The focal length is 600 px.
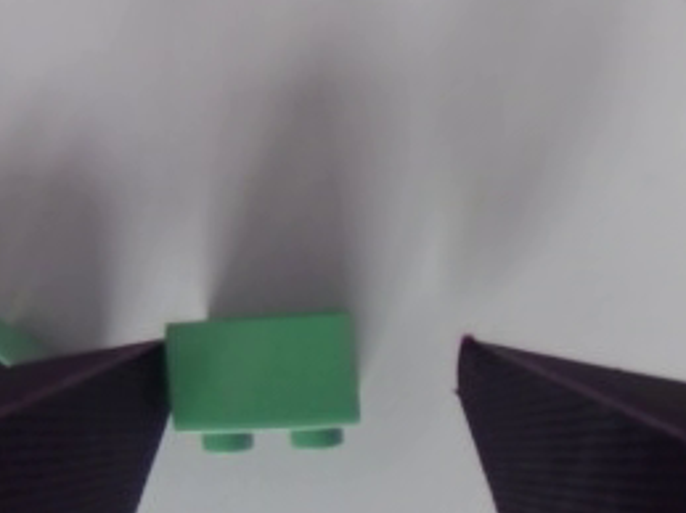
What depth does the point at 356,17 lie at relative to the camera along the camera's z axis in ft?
0.44

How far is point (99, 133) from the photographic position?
13.2 centimetres

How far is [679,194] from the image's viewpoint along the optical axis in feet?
0.43

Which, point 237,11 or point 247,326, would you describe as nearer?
point 247,326

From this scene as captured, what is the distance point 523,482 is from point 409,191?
68mm

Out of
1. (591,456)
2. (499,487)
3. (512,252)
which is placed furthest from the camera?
(512,252)

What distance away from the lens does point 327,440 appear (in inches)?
4.05

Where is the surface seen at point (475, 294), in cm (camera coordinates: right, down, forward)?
(2.9, 0.9, 12.9)

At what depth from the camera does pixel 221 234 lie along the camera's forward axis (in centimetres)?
13.0

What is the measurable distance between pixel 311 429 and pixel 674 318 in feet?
0.30

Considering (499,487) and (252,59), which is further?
(252,59)

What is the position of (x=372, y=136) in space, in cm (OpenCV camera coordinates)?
(0.7, -2.7, 13.2)

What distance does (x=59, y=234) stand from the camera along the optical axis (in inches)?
5.13

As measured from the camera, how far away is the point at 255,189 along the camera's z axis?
131 millimetres

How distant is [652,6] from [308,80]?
0.09 meters

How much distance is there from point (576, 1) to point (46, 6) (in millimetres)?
138

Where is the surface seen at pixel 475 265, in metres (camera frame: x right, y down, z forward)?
(0.029, 0.002, 0.130)

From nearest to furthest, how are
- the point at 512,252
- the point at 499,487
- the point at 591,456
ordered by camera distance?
the point at 591,456 → the point at 499,487 → the point at 512,252

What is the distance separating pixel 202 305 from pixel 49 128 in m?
0.06

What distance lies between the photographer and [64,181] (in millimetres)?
131

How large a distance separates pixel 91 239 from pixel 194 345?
1.96 inches

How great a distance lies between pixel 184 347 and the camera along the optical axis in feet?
0.32
